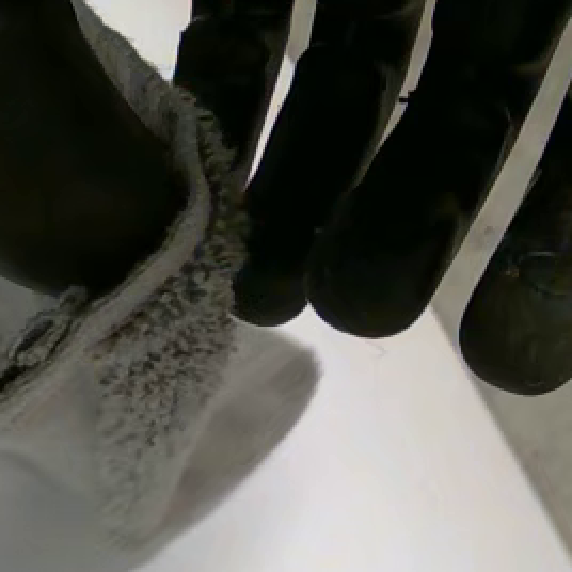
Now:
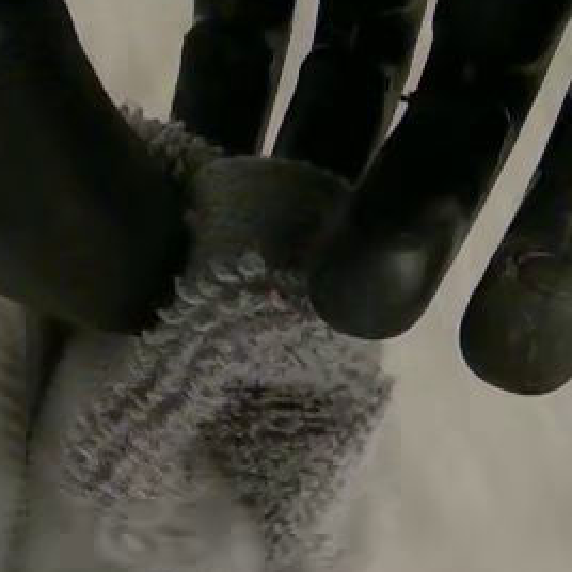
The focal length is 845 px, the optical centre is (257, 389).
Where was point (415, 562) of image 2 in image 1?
out of view
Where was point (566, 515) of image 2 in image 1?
out of view
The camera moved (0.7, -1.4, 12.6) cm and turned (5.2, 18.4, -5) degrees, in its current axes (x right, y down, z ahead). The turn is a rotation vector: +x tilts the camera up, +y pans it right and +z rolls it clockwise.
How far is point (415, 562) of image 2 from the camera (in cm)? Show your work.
Match in image 1: out of view, so can't triangulate
Depth: about 58.8 cm
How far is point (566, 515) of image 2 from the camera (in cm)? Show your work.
Match in image 1: out of view, so can't triangulate
Depth: about 55.9 cm
